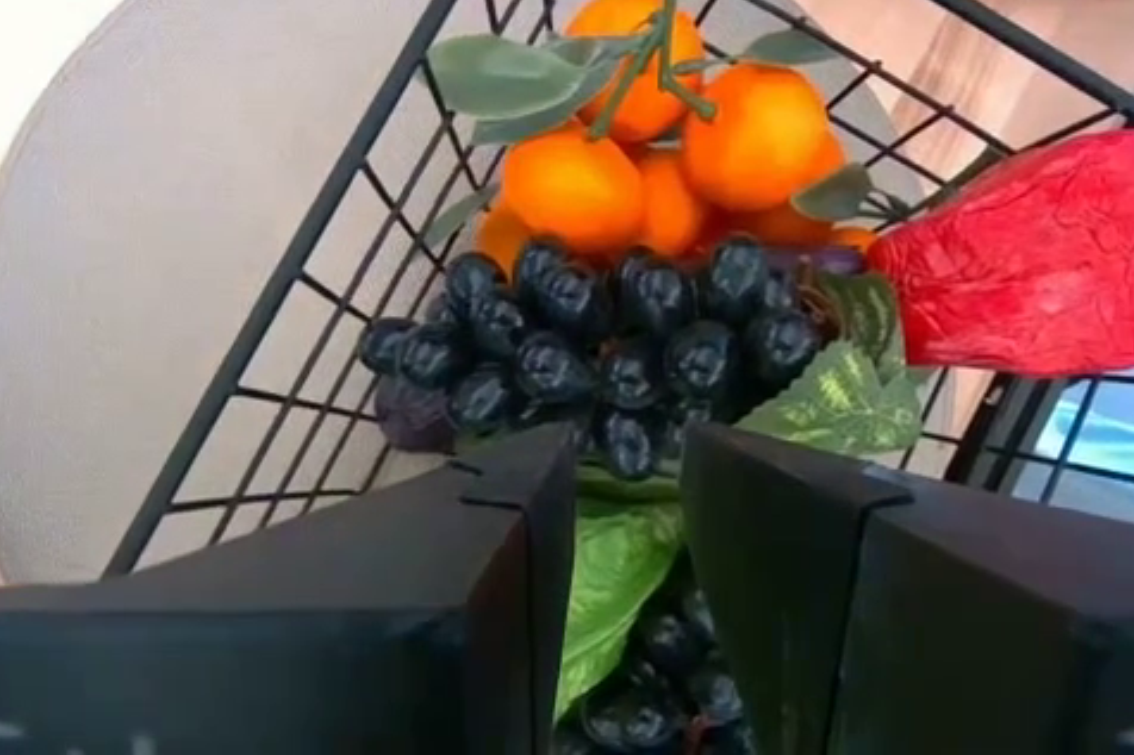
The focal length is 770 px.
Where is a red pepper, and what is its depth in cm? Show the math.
Location: (1042, 256)
Opposite edges: (1007, 160), (1074, 374)
Size in pixels = √((1074 - 1007)² + (374 - 160)²) = 224 px
True size ≈ 5.9 cm
Depth = focal length · true size / size in pixels = 770 · 5.9 / 224 = 20.3 cm
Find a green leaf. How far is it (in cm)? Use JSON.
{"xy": [601, 577], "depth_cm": 23.1}
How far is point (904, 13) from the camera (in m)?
0.337
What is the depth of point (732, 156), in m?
0.223
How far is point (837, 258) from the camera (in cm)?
22.3
